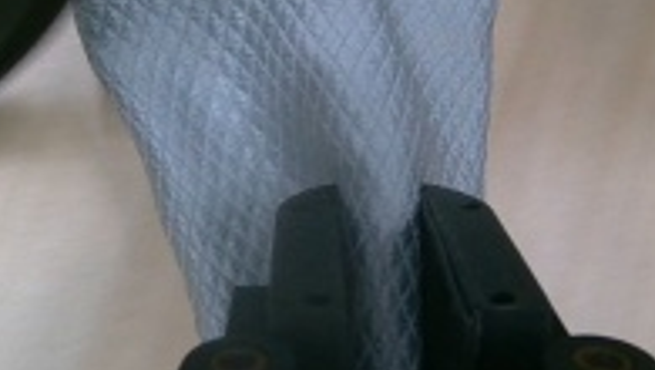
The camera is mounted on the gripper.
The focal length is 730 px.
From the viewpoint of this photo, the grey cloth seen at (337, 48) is 9 cm away.
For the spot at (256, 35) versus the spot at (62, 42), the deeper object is the spot at (62, 42).
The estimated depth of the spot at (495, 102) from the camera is 14 cm.
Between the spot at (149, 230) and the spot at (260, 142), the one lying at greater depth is the spot at (149, 230).
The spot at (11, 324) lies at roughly 12 cm from the camera.
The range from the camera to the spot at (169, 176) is 10 cm.
